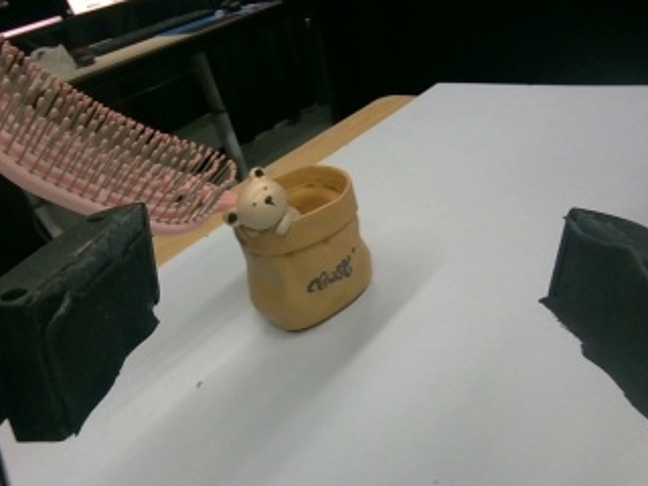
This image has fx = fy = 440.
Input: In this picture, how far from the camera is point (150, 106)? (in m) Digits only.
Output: 1.662
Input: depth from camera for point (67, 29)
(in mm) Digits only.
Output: 1357
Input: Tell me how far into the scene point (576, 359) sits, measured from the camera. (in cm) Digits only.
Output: 22.2
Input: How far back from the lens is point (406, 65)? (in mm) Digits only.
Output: 1446
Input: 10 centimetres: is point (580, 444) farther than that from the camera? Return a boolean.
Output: true
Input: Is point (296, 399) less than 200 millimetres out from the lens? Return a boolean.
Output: false
